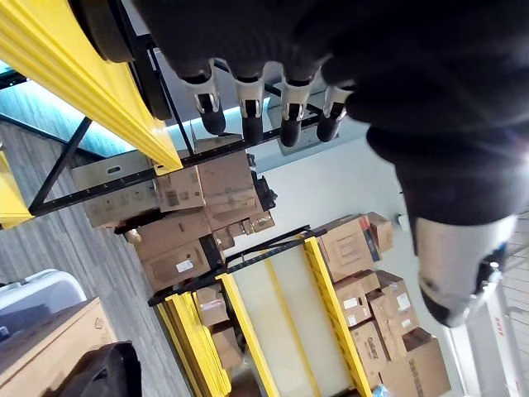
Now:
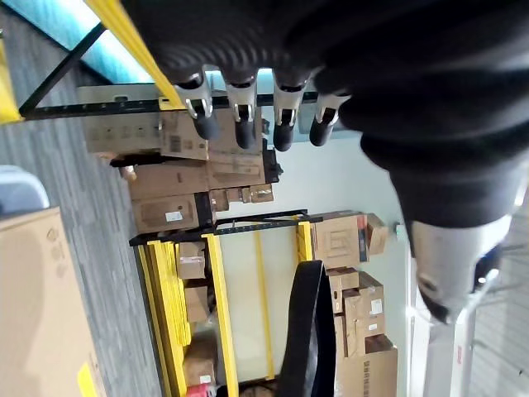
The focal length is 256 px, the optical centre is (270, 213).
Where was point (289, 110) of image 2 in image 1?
moved
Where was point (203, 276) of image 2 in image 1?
[227, 318]
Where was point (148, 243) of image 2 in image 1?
[166, 299]
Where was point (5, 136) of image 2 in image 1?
[17, 235]
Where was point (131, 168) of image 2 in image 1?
[134, 231]
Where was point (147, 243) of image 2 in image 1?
[165, 299]
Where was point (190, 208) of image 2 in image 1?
[198, 254]
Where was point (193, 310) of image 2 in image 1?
[226, 355]
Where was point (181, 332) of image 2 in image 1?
[220, 382]
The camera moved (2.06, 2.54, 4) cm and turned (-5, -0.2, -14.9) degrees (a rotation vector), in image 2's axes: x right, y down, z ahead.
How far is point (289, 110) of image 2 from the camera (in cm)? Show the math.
Same point in image 1: it moved, so can't triangulate
Estimated depth ≈ 18.3 cm
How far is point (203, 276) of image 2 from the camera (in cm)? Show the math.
Same point in image 1: (227, 318)
Lens distortion: small
With the camera's turn undone = (227, 318) rotated by (5, 0.2, 14.9) degrees = (207, 279)
Disparity in x = 207 − 203 = 4 px, too small to triangulate
Estimated depth ≈ 172.3 cm
